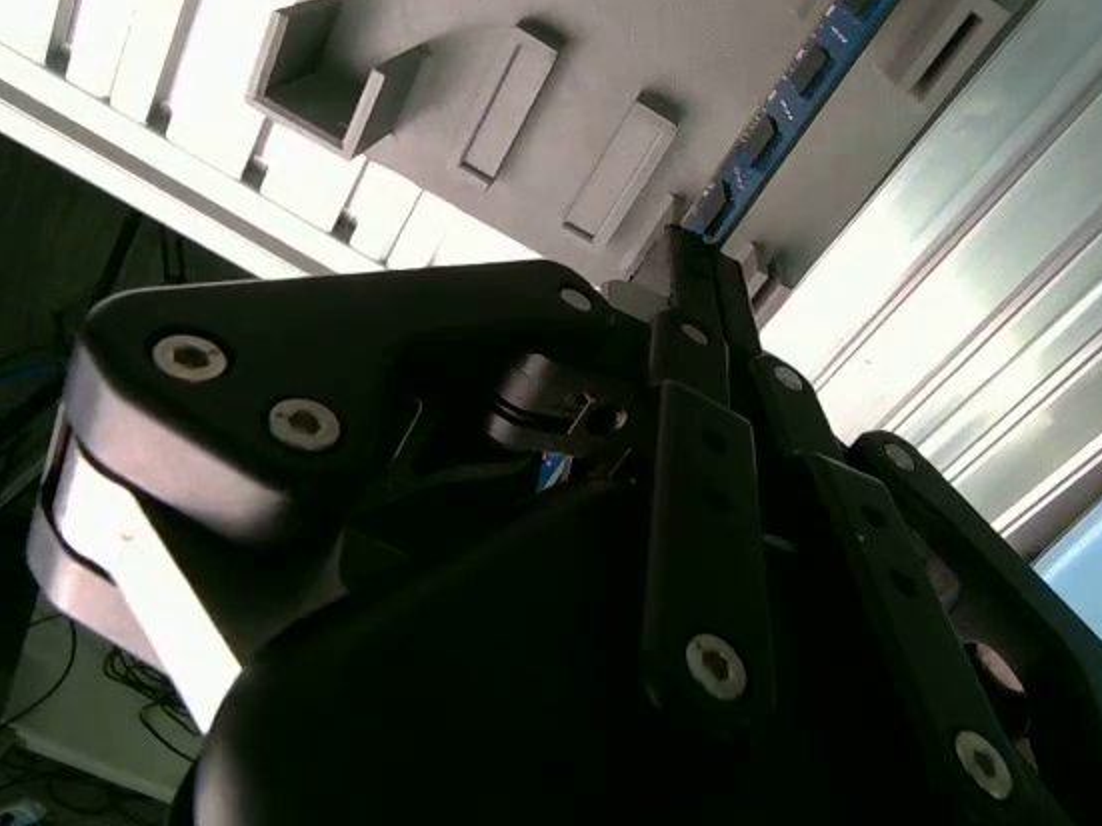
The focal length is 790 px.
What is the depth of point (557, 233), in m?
0.302
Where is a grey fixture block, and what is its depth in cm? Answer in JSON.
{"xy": [347, 115], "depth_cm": 27.0}
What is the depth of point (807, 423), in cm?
11.9
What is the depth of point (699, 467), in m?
0.090
